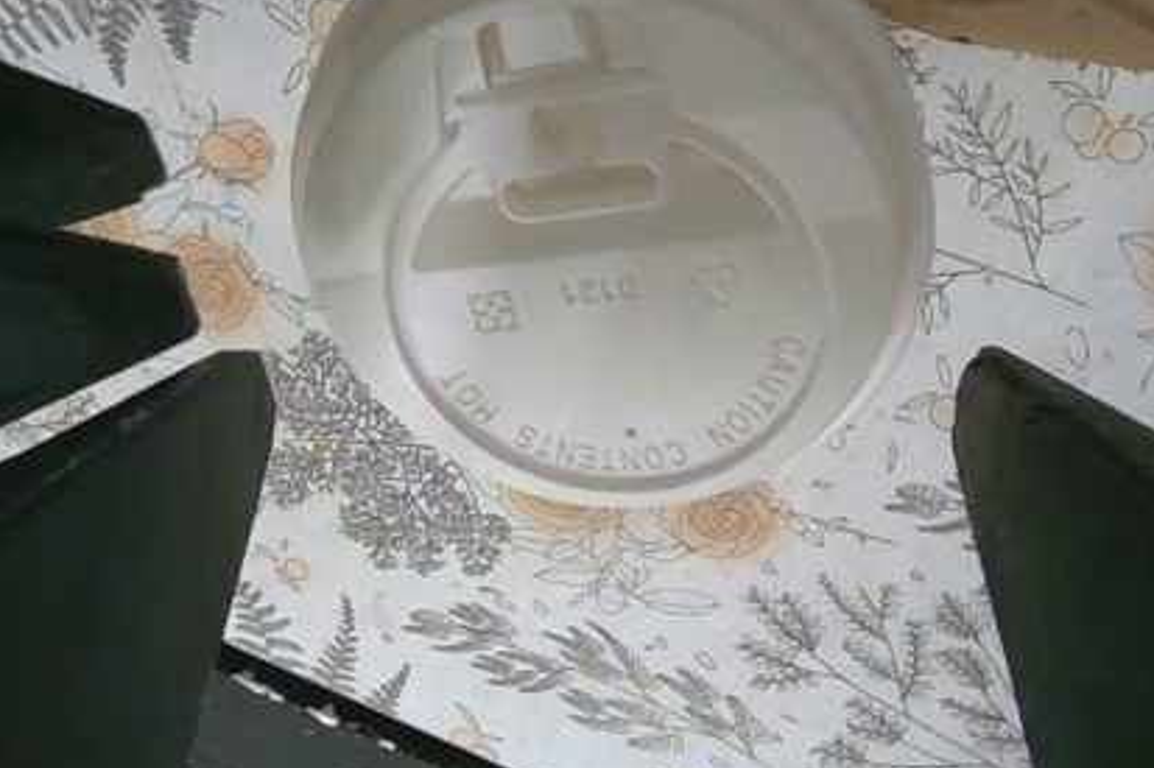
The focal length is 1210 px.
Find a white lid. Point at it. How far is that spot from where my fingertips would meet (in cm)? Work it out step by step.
Where the fingertips would meet: at (605, 364), depth: about 14.9 cm
White lid: at (613, 160), depth: about 15.3 cm
Ahead = object depth - fingertip depth = 15.3 - 14.9 = 0.4 cm
Right of the fingertips: about 0.1 cm
Down from the fingertips: about -2.5 cm
Straight-line distance = sqrt(ahead^2 + right^2 + down^2) = sqrt(0.4^2 + 0.1^2 + (-2.5)^2) = 2.5 cm
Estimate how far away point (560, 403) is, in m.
0.169
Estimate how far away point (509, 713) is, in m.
0.352
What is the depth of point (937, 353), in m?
0.287
